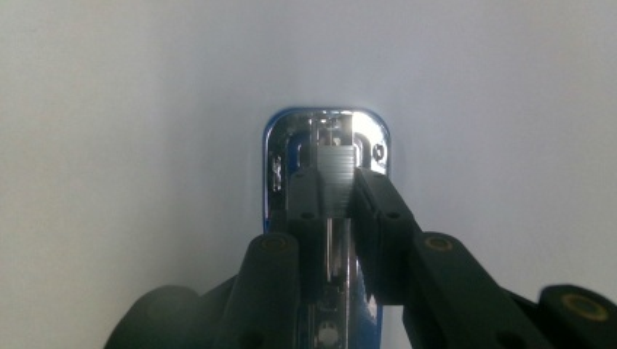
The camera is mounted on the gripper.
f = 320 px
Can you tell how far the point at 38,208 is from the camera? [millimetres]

152

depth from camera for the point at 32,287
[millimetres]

153

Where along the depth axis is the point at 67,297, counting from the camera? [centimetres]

15.3

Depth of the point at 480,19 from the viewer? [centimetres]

14.6

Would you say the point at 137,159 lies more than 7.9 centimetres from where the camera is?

yes

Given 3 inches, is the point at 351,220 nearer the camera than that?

no

